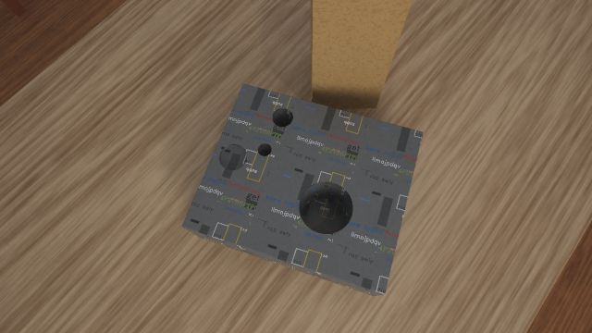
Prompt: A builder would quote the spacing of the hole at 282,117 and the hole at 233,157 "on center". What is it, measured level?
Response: 5.4 centimetres

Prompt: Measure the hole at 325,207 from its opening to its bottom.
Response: 5.1 centimetres

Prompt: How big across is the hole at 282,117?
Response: 1.8 centimetres

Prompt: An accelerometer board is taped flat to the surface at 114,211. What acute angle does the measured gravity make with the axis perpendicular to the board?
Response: 0°

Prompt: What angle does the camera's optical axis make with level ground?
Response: 70°

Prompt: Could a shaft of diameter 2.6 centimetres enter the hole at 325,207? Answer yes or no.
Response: yes

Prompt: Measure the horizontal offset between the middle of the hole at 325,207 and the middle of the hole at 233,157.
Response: 8.7 centimetres

